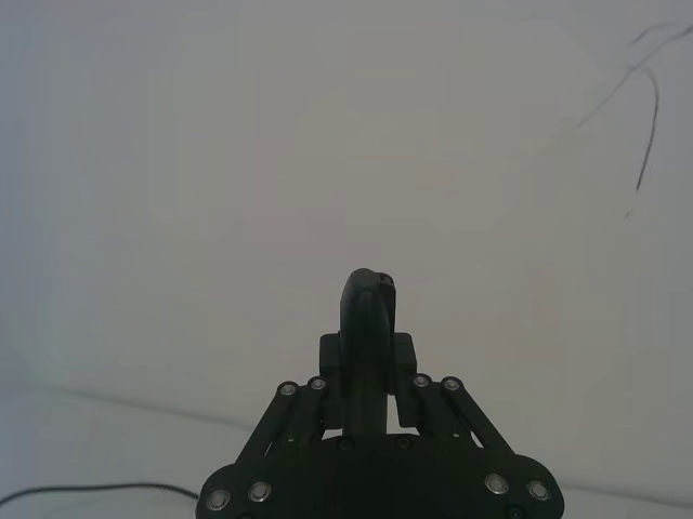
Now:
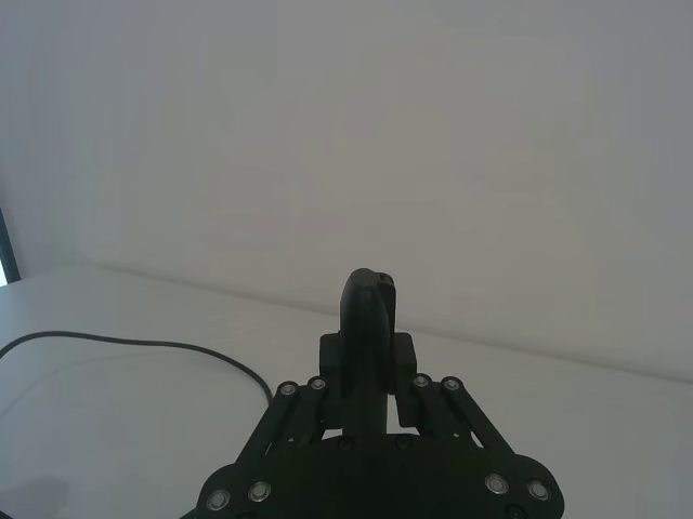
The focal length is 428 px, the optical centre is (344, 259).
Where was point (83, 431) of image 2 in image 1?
out of view
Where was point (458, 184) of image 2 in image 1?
hidden
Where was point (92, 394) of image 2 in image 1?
out of view
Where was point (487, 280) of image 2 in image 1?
hidden
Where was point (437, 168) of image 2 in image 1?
hidden
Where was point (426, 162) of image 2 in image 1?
hidden
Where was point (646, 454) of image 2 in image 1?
out of view
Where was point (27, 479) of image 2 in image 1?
out of view
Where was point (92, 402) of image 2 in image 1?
out of view
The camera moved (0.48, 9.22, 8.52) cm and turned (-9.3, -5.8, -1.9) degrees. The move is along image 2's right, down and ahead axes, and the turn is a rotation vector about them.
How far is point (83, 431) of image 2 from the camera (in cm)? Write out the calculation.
In image 1: out of view, so can't triangulate
Estimated depth ≈ 33.7 cm
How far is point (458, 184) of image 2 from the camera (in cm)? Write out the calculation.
In image 1: hidden, so can't triangulate
Estimated depth ≈ 41.9 cm
